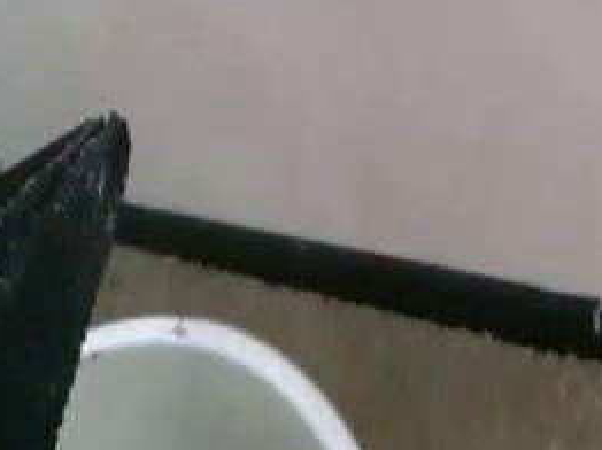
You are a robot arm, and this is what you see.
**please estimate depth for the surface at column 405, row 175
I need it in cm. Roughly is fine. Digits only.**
51

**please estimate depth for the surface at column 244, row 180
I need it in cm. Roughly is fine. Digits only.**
59

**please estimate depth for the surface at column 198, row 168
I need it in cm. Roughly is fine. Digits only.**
61

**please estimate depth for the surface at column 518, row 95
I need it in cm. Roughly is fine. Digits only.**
41

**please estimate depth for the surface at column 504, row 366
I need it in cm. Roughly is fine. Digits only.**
56

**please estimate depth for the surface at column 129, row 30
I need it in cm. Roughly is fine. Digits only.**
52

